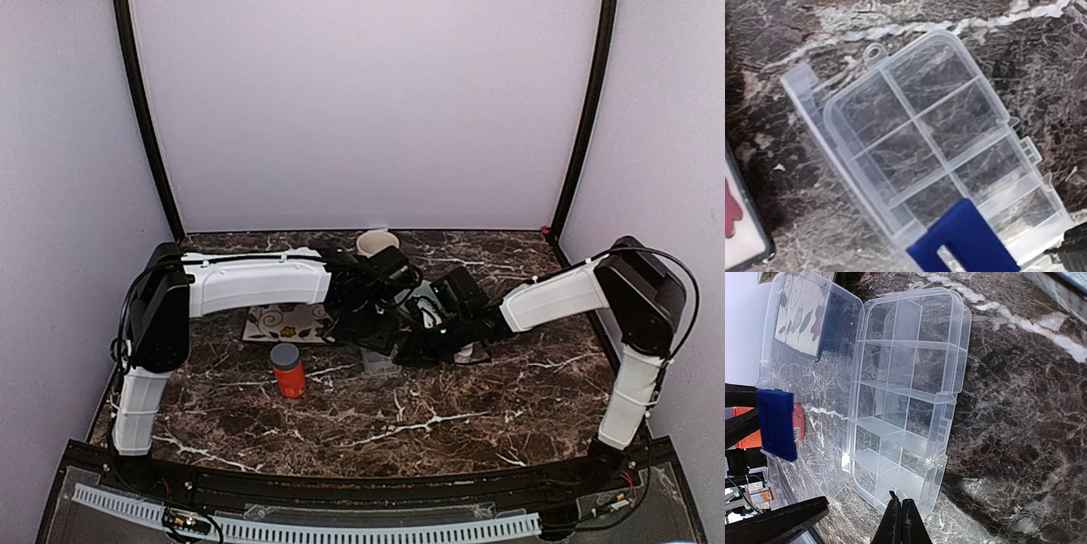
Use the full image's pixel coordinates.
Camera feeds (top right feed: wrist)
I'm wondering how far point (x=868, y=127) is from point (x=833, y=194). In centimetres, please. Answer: About 3.7cm
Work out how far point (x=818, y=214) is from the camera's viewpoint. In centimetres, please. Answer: About 15.5cm
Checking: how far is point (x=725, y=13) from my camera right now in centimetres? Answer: About 15.4cm
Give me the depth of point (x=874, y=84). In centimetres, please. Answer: About 14.8cm
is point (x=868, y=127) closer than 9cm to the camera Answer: No
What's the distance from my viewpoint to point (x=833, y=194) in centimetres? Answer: About 15.3cm
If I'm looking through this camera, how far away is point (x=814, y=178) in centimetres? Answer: About 15.4cm
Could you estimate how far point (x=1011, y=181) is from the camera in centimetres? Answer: About 14.4cm
